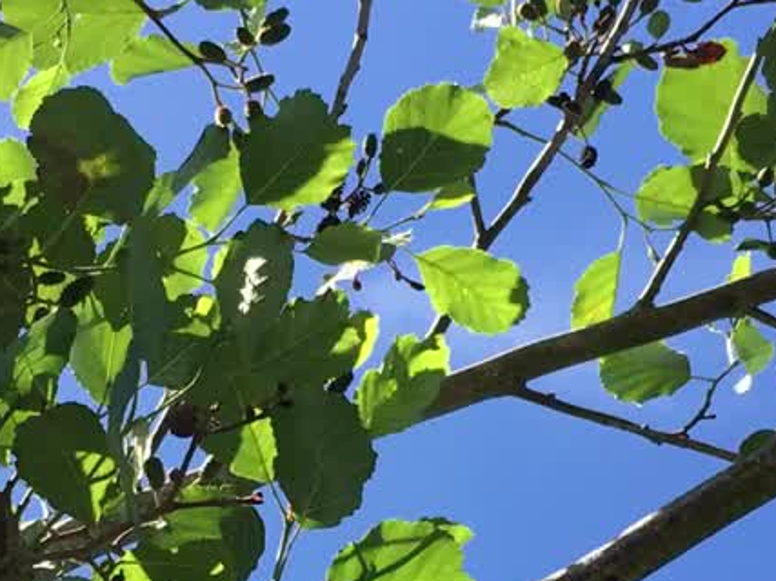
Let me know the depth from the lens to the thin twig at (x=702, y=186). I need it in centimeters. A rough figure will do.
Close to 93 cm.
